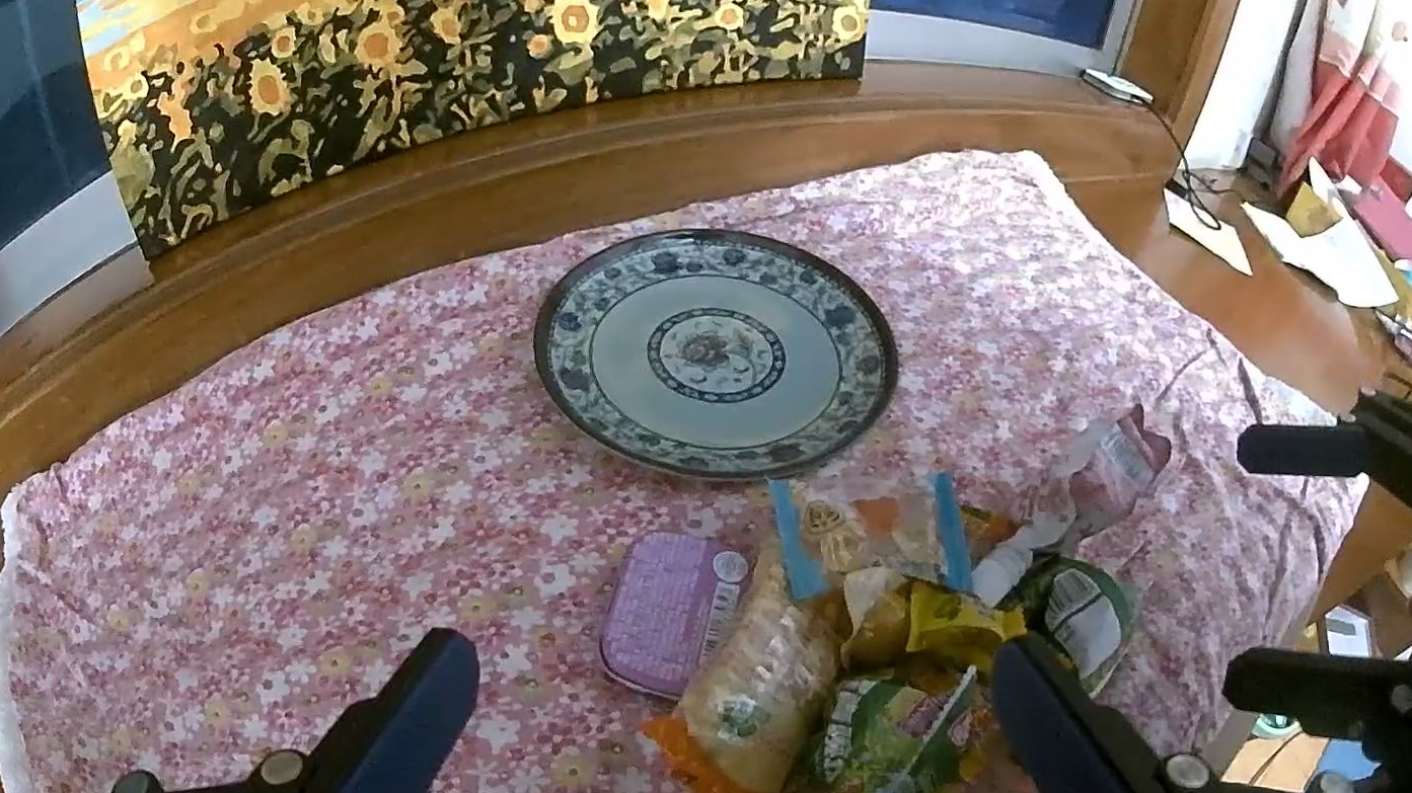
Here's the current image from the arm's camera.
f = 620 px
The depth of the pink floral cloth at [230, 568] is 20.6 cm.
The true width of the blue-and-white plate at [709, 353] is 17.5 cm.
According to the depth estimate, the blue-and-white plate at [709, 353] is 30.6 cm from the camera.
